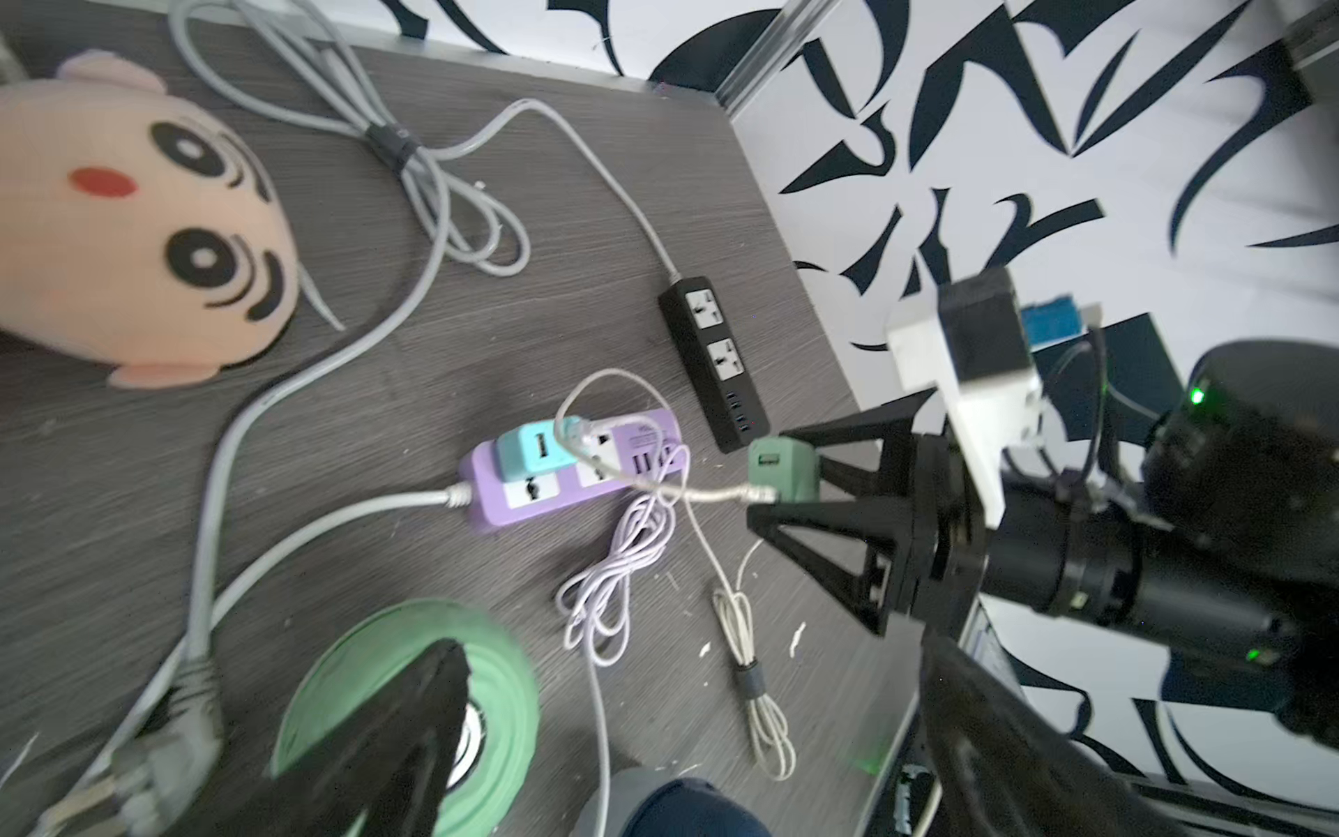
### Would the mint grinder seen at (x=508, y=701) need a longer hook than the black power strip seen at (x=717, y=363) to pull it in to the camera?
No

### To slide the plush doll seen at (x=139, y=217) until it touches the black power strip seen at (x=717, y=363), which way, right or left, must the plush doll seen at (x=139, y=217) be pushed as seen in the image?
Right

### A gripper sweeps horizontally across the image from the right edge to the left edge. Which does it pass first, the mint grinder seen at (x=508, y=701) or the green plug adapter seen at (x=783, y=466)?
The green plug adapter

### If the goal is to get the plush doll seen at (x=139, y=217) nearer the photo's vertical midline, should I tap its right or left side?
Left

### Would a student be correct in claiming the camera is closer to the mint grinder seen at (x=508, y=701) than to the black power strip seen at (x=717, y=363)?
Yes

### If the picture were flipped upside down, would the plush doll seen at (x=139, y=217) be above the mint grinder seen at (x=508, y=701)?
No

